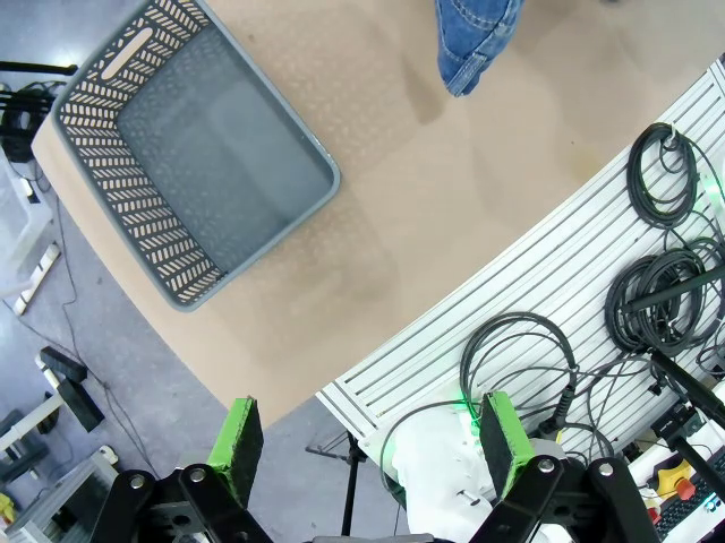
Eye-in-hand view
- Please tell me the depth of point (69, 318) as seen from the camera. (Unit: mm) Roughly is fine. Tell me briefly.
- Depth: 1532 millimeters.
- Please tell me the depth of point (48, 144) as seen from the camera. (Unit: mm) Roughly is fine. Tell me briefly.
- Depth: 489 millimeters.
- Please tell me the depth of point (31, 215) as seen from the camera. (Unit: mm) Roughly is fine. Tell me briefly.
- Depth: 1321 millimeters.
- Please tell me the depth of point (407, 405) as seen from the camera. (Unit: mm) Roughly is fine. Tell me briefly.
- Depth: 697 millimeters.
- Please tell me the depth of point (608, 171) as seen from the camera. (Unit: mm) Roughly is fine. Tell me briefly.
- Depth: 582 millimeters.
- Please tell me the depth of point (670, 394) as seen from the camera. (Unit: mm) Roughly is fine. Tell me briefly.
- Depth: 659 millimeters.
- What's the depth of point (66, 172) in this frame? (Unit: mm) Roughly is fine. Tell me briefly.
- Looks like 499 millimeters.
